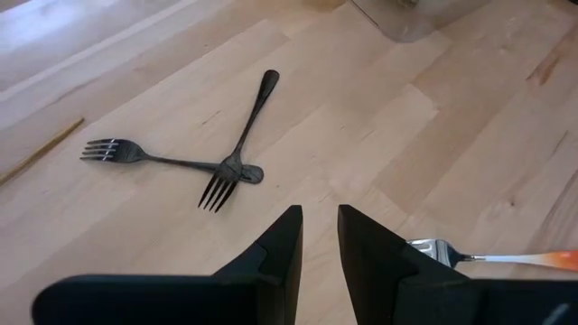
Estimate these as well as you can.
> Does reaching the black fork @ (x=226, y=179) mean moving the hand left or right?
Left
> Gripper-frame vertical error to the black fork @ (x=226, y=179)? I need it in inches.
Down 2.0 inches
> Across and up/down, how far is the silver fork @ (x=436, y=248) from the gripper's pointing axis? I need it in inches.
Right 4.2 inches, then down 3.5 inches
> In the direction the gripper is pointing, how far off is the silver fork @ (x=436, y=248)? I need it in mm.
Around 103 millimetres
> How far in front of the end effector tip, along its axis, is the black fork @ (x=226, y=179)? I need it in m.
Around 0.157 metres
